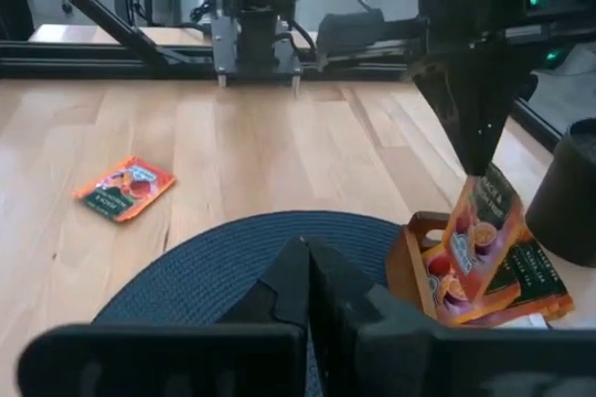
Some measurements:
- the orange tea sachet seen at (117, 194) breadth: 2.9in
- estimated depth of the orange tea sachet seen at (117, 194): 13.3in
